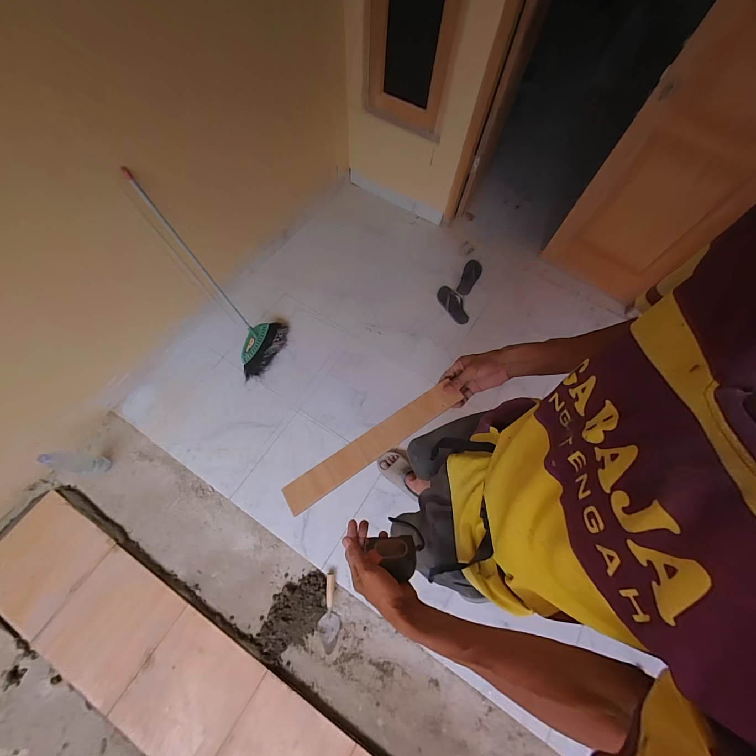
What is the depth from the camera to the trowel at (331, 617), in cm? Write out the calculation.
Edges: (335, 572), (322, 644)
True span parallel to the image plane ≈ 30.6 cm
Span in the image = √((335 - 322)² + (644 - 572)²) = 73 px
Focal length ≈ 320 px
Depth = focal length · true span / span in the image = 320 · 30.6 / 73 = 134.1 cm
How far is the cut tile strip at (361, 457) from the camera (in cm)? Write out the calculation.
Edges: (287, 503), (458, 390)
True span parallel to the image plane ≈ 39.9 cm
Span in the image = √((458 - 287)² + (503 - 390)²) = 205 px
Depth = focal length · true span / span in the image = 320 · 39.9 / 205 = 62.3 cm
